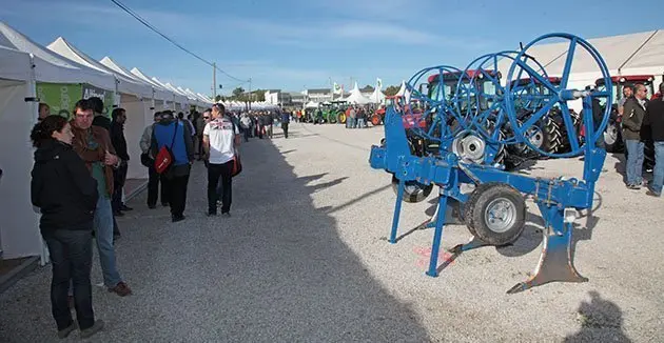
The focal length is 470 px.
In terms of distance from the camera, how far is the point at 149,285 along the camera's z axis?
4.37m

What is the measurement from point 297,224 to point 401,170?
2.27 m

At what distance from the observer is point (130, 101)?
1055 centimetres

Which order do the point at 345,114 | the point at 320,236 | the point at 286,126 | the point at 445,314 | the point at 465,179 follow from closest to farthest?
the point at 445,314
the point at 465,179
the point at 320,236
the point at 286,126
the point at 345,114

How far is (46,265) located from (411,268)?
12.3ft

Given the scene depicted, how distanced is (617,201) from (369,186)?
4.27m

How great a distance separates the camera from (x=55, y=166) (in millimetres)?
3104

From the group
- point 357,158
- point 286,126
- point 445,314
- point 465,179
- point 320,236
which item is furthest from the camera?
point 286,126

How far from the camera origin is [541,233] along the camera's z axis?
5930mm

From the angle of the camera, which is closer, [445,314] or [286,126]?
[445,314]

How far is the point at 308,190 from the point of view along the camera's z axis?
9180mm

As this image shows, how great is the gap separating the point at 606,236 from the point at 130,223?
627 centimetres

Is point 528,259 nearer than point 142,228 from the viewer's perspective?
Yes

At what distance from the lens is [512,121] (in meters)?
4.27

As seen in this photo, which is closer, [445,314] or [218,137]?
[445,314]

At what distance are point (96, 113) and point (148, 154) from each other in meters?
2.16

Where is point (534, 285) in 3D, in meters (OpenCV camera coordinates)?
(1.79, 1.01, 4.18)

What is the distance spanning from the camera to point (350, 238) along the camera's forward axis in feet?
19.2

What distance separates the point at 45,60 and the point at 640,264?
6.72m

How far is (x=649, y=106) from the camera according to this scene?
26.1ft

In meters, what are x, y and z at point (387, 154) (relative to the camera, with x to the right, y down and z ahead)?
(0.57, -0.18, 4.91)

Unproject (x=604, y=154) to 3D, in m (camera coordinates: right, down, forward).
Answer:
(2.43, -0.16, 4.23)

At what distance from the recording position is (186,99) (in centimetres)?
1642
